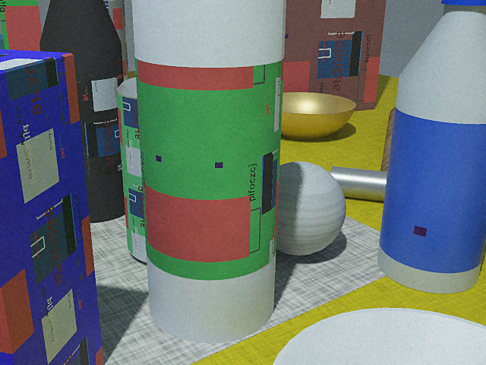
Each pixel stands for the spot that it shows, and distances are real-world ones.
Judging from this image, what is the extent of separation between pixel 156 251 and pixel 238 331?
2.50 inches

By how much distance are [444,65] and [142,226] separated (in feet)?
0.696

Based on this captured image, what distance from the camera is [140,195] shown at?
35.1 cm

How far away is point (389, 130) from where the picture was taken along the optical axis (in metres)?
0.624

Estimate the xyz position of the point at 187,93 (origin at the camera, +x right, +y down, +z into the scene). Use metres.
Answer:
(-0.025, -0.041, 0.246)

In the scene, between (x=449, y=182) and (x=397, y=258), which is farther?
(x=397, y=258)

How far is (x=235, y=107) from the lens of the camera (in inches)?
9.83

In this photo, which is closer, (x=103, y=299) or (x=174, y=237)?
(x=174, y=237)

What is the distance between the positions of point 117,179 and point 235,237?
0.188 metres

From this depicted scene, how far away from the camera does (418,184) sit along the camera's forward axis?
0.327 metres

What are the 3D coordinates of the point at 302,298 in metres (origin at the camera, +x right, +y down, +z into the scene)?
(0.037, 0.073, 0.337)

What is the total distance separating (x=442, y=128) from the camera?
30.9 cm

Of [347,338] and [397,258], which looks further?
[397,258]

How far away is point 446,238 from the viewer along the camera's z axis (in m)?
0.330

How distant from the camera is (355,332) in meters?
0.276

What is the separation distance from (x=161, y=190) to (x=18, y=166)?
0.089m

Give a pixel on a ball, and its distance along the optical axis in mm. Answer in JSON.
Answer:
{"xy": [307, 208], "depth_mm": 351}

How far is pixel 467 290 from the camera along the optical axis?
1.147 feet
